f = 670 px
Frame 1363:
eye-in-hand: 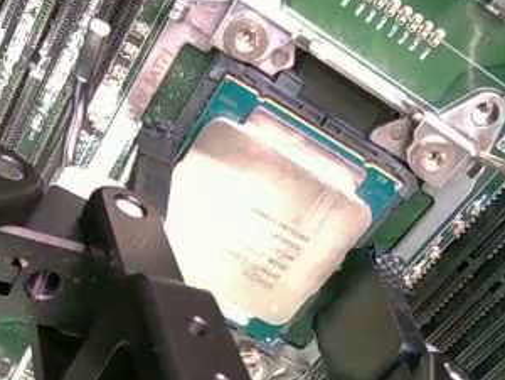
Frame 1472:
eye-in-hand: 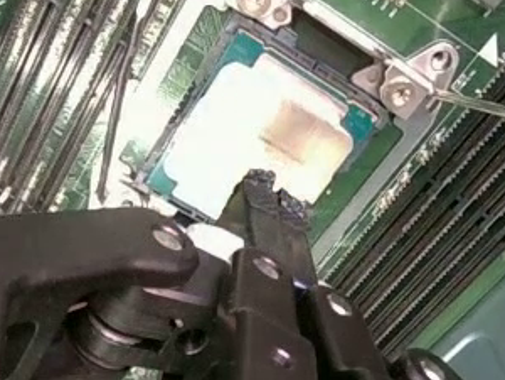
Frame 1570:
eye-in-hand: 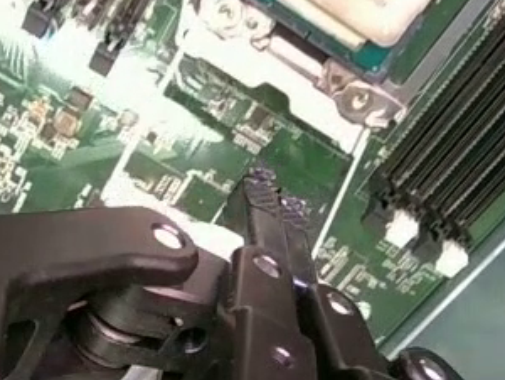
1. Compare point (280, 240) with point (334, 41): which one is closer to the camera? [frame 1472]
point (280, 240)
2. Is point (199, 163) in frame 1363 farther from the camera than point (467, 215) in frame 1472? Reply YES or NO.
NO
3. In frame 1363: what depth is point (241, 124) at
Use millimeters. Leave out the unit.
140
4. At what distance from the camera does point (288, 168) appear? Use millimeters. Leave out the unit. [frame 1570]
222
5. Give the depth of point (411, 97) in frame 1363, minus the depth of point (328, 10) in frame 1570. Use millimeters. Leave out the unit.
-49
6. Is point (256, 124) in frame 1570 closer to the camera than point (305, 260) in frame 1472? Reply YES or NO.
NO
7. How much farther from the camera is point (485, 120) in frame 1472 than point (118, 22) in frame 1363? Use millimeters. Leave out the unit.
53
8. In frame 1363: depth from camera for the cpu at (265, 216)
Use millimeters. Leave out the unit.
148
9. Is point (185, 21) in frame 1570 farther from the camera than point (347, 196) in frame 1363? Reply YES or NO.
YES
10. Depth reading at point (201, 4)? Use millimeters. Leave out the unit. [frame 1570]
195
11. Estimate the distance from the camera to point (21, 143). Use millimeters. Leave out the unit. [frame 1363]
147
